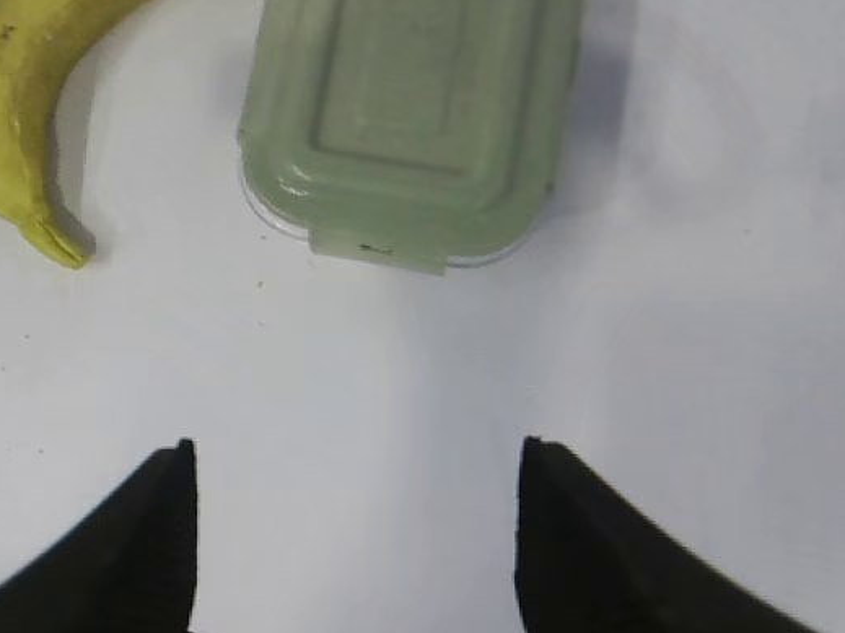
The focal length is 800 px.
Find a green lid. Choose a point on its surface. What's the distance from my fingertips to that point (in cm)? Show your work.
Where the fingertips would meet: at (352, 496), depth ≈ 12.1 cm
Green lid: at (401, 124), depth ≈ 25.7 cm
Ahead = object depth - fingertip depth = 25.7 - 12.1 = 13.6 cm
Right of the fingertips ≈ 1.4 cm
Down from the fingertips ≈ -9.1 cm
Straight-line distance = √(ahead² + right² + down²) = √(13.6² + 1.4² + (-9.1)²) = 16.4 cm
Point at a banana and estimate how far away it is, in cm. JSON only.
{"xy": [28, 30], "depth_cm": 29.7}
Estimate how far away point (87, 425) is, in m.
0.308
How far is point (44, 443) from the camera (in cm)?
30.8
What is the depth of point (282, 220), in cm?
26.5
